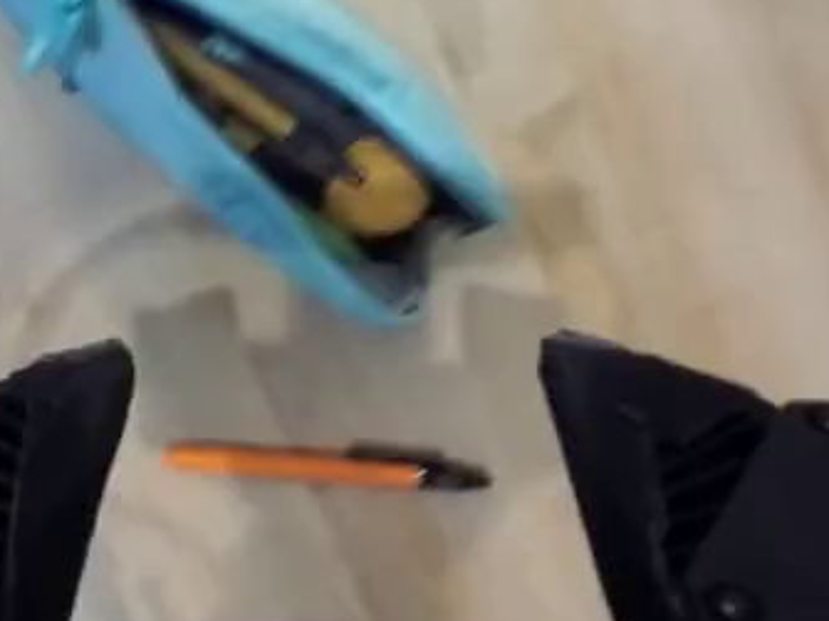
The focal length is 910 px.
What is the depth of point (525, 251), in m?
0.40
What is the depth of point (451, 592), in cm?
42.6
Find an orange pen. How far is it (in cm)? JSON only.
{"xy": [325, 466], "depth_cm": 40.4}
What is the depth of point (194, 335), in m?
0.40
